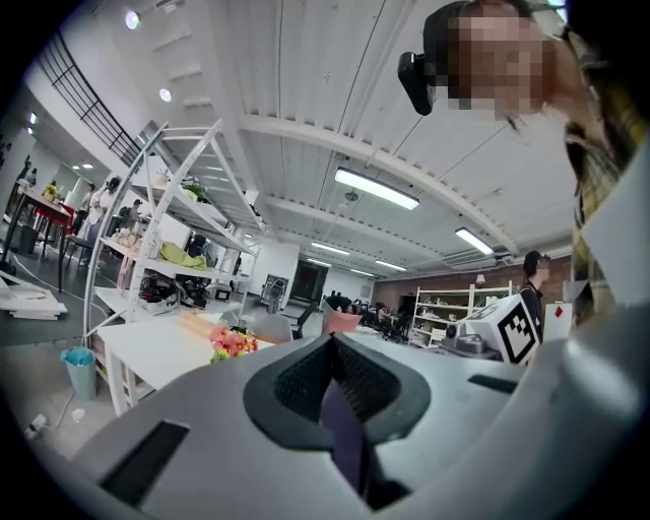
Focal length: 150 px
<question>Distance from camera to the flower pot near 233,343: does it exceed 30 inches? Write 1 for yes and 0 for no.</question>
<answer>0</answer>
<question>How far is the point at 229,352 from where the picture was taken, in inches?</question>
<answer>13.5 inches.</answer>
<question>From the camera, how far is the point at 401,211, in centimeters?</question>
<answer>273.6 centimeters.</answer>
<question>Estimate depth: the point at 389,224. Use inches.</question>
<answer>130.5 inches.</answer>
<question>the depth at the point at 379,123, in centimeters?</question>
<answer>130.1 centimeters.</answer>
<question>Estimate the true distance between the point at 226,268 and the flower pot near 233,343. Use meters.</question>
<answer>2.506 meters.</answer>
